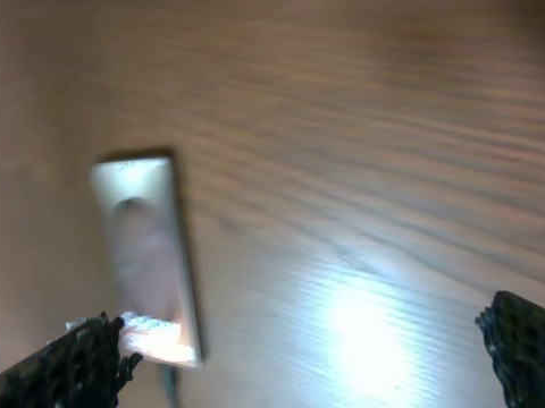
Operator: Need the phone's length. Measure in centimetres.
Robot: I'd guess 16.7 centimetres.
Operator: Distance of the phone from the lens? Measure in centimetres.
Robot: I'd say 26.8 centimetres.
